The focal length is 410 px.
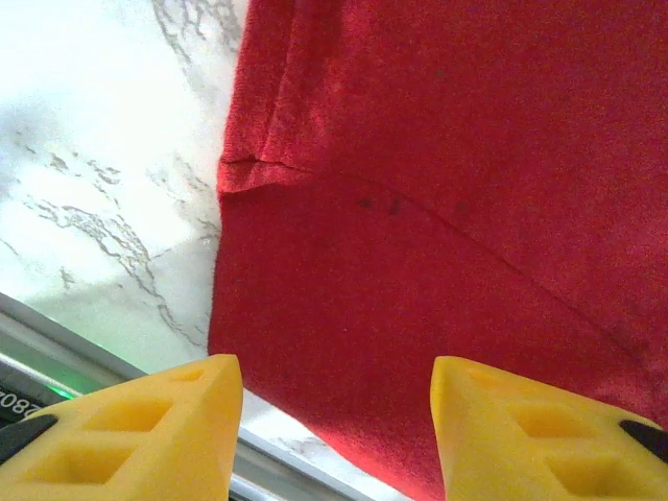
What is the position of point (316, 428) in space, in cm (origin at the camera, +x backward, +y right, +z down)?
(-14.0, -0.5, 6.2)

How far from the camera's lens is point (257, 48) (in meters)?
0.11

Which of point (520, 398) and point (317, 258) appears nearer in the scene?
point (520, 398)

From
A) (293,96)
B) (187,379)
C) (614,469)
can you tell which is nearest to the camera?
(614,469)

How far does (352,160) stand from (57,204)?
86 millimetres

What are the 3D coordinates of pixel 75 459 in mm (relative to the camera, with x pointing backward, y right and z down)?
(-59, -38, 31)

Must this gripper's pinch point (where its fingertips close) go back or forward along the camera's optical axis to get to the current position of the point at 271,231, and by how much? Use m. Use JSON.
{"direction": "forward", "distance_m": 0.029}

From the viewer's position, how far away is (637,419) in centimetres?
6.5

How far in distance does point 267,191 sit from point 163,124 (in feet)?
0.11

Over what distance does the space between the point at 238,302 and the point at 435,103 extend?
0.08m

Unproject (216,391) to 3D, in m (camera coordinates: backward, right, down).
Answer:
(-0.077, -0.022, 0.027)

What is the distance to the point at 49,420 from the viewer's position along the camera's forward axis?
0.06 metres

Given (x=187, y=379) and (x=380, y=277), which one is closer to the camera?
(x=187, y=379)

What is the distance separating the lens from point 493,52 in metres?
0.11

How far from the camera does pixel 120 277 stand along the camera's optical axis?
128 millimetres

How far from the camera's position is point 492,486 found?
6.2cm

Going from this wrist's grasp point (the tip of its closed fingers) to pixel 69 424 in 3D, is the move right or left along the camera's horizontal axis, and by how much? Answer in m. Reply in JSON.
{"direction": "left", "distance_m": 0.042}

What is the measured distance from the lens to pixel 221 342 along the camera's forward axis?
0.436 feet

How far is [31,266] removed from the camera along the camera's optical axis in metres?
0.12

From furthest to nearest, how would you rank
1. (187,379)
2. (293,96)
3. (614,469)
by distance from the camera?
(293,96)
(187,379)
(614,469)

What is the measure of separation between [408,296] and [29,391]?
0.14 meters

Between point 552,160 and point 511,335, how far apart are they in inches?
2.39

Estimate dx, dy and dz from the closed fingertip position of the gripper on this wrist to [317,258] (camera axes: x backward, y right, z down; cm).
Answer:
(-3.3, -0.6, -2.7)

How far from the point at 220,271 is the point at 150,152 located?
0.04 m

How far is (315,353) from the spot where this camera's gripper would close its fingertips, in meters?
0.04

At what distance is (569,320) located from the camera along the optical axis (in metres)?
0.14

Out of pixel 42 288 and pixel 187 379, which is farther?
pixel 42 288
